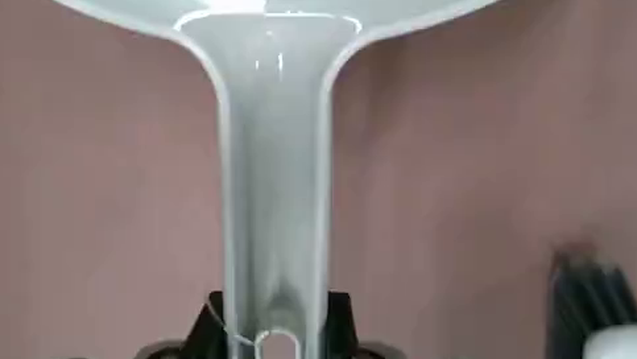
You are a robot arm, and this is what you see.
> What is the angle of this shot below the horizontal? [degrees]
67°
